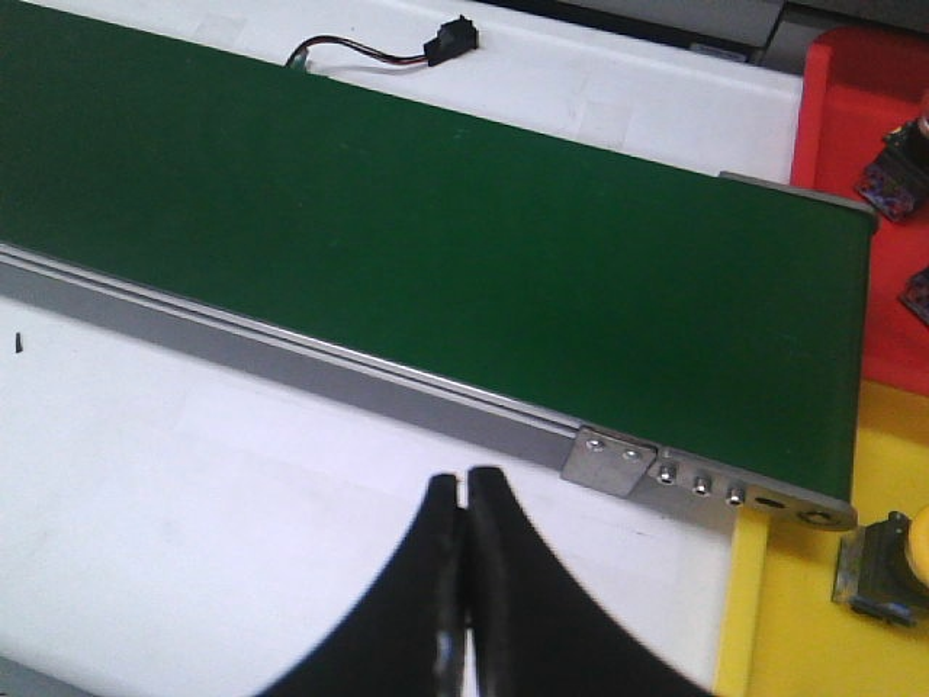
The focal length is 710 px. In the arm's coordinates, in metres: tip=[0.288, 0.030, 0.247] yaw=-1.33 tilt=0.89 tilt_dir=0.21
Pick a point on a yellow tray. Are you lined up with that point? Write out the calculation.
Yellow tray: pixel (791, 642)
Where the gripper would land if it went straight down: (467, 655)
Offset right in the picture ≈ 0.147 m
Offset up in the picture ≈ 0.011 m
Picture right, in the arm's axes = (cos(yaw), sin(yaw)) = (cos(-1.33), sin(-1.33)) = (0.238, -0.971)
Picture up, in the arm's axes = (-sin(yaw), cos(yaw)) = (0.971, 0.238)
Move = offset right × picture right + offset up × picture up = 0.147 × (0.238, -0.971) + 0.011 × (0.971, 0.238) = (0.046, -0.140) m
New position = tip + move = (0.288, 0.030) + (0.046, -0.140) = (0.334, -0.110) m
Length of the move = √(0.046² + (-0.140)²) = 0.147 m
Lined up (within 0.02 m)? 0.147 ≥ 0.02, so no
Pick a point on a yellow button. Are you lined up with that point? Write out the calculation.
Yellow button: pixel (918, 540)
Where the gripper would land if it went straight down: (467, 655)
Offset right in the picture ≈ 0.171 m
Offset up in the picture ≈ 0.036 m
Picture right, in the arm's axes = (cos(yaw), sin(yaw)) = (cos(-1.33), sin(-1.33)) = (0.238, -0.971)
Picture up, in the arm's axes = (-sin(yaw), cos(yaw)) = (0.971, 0.238)
Move = offset right × picture right + offset up × picture up = 0.171 × (0.238, -0.971) + 0.036 × (0.971, 0.238) = (0.076, -0.157) m
New position = tip + move = (0.288, 0.030) + (0.076, -0.157) = (0.364, -0.127) m
Length of the move = √(0.076² + (-0.157)²) = 0.174 m
Lined up (within 0.02 m)? 0.174 ≥ 0.02, so no
